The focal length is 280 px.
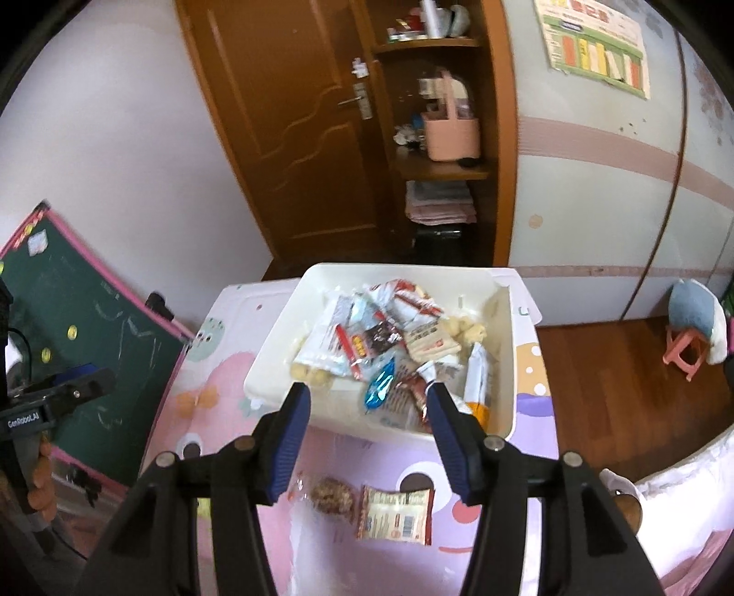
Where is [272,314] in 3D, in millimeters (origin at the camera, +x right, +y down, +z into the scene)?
(-187, -3, 532)

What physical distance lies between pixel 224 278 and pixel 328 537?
136.5 cm

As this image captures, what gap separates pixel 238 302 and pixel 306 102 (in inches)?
42.78

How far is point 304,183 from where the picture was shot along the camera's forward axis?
138.2 centimetres

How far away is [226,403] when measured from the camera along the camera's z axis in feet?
1.352

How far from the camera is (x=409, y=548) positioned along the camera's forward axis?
232 millimetres

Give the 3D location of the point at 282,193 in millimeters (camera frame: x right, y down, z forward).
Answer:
(-484, -698, 1442)

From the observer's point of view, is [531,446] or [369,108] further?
[369,108]

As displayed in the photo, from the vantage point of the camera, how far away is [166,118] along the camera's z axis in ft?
2.504

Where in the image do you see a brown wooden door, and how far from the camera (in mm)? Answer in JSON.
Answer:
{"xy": [294, 138], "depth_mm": 1183}

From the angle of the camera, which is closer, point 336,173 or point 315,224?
point 336,173

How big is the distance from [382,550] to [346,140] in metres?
1.476

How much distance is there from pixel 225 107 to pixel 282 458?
1652 millimetres

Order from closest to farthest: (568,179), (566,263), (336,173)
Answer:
(568,179) → (566,263) → (336,173)

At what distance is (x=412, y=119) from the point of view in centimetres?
104.8

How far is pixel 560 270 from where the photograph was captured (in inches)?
34.23

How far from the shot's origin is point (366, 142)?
46.60 inches

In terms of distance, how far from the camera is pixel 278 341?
0.386 meters
